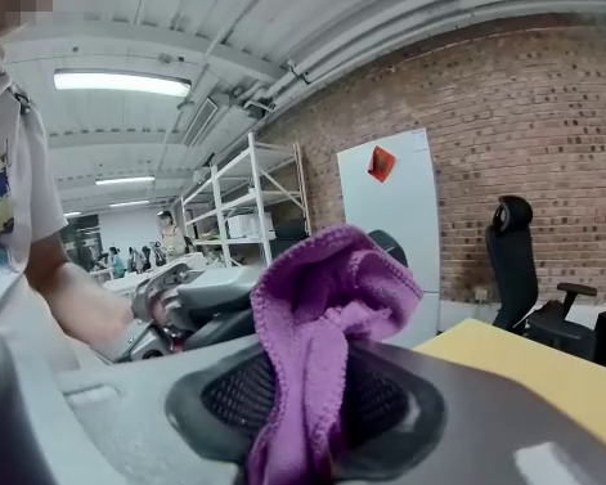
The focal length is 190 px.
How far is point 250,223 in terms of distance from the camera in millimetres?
2067

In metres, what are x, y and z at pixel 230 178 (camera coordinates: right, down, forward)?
(-0.932, -0.835, 2.381)

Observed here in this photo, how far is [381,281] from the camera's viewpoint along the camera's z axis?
0.096 m

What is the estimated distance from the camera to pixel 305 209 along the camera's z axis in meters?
2.004

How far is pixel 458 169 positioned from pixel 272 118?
212.6cm

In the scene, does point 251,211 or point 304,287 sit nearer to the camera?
point 304,287

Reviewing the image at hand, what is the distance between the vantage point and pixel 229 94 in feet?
6.381

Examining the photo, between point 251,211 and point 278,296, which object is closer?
point 278,296

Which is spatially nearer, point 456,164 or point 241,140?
point 456,164

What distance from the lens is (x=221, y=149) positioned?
296.6cm

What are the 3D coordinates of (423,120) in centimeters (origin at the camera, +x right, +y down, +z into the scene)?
(88.3, -89.9, 116.1)

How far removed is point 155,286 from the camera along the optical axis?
15.8 cm

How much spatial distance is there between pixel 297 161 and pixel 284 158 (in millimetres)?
185

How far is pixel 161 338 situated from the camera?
13.0 cm

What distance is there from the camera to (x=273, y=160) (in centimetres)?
202.4

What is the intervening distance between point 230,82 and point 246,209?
61.13 inches

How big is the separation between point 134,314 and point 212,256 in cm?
351.0

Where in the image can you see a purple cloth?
(319,331)
